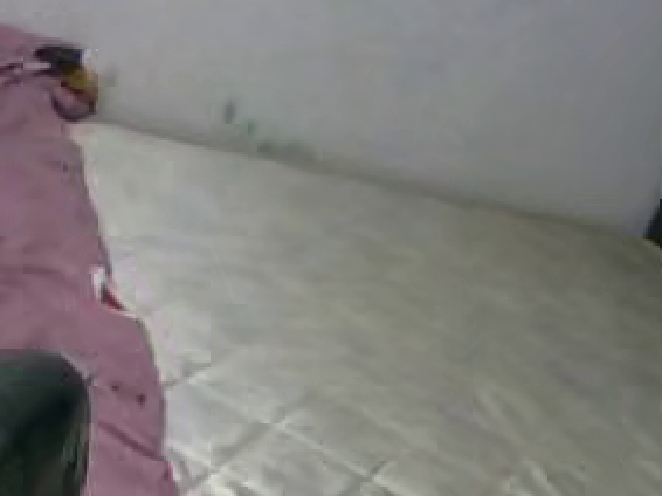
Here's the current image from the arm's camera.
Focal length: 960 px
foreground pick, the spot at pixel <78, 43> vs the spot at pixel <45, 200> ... the spot at pixel <45, 200>
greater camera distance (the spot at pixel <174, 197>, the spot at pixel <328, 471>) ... the spot at pixel <174, 197>
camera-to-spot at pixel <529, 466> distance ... 91.7 centimetres
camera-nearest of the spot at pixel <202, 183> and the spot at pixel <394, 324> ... the spot at pixel <394, 324>
